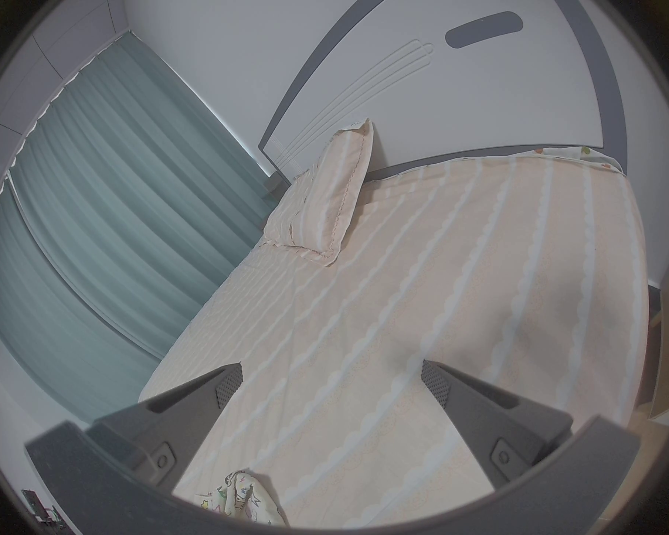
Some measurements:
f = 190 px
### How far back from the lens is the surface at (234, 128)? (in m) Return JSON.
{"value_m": 1.072}

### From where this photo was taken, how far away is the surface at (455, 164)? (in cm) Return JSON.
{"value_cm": 37.5}

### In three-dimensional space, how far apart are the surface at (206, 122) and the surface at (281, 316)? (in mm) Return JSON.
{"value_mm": 1636}

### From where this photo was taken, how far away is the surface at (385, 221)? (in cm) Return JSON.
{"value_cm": 43.4}

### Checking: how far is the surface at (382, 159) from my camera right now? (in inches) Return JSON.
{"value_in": 22.3}

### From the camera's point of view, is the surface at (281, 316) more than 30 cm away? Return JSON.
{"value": true}

